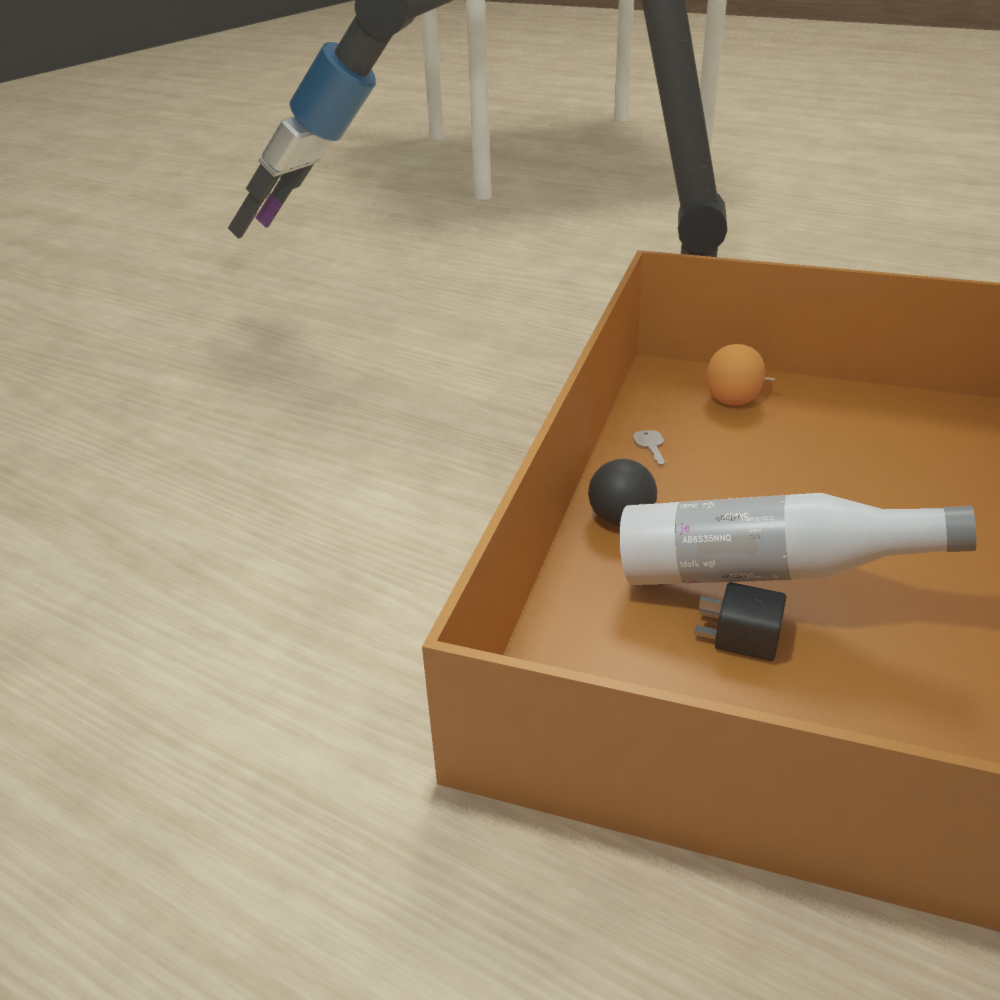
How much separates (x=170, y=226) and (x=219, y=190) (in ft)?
0.58

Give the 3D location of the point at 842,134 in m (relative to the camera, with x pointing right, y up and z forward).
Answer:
(0.644, 0.687, 1.718)

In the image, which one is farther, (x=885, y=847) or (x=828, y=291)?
(x=828, y=291)

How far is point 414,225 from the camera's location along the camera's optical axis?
1382 mm

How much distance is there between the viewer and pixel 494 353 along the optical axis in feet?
3.39

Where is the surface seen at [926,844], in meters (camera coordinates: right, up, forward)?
(0.216, -0.174, 0.462)

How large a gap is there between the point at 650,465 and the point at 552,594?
19.9cm

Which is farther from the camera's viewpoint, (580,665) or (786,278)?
(786,278)

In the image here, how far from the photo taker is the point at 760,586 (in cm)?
70.2

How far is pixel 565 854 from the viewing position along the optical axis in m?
0.53

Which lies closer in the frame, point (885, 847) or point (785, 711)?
point (885, 847)

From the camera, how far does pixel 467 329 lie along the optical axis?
1087mm

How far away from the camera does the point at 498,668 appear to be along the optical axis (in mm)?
487

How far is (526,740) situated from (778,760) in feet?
0.45

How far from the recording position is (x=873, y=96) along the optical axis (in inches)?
76.65

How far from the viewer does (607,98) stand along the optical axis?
199.8 cm

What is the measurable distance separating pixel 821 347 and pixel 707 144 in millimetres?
240

